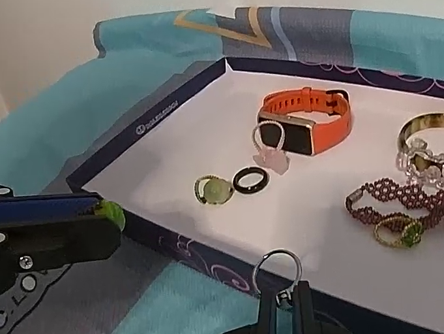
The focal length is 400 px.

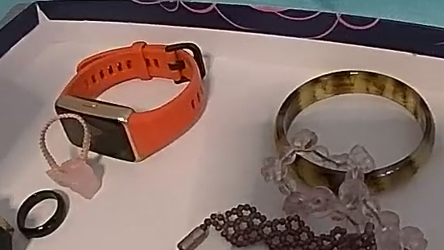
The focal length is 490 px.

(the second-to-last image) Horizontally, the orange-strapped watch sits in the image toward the right.
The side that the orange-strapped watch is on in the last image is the left.
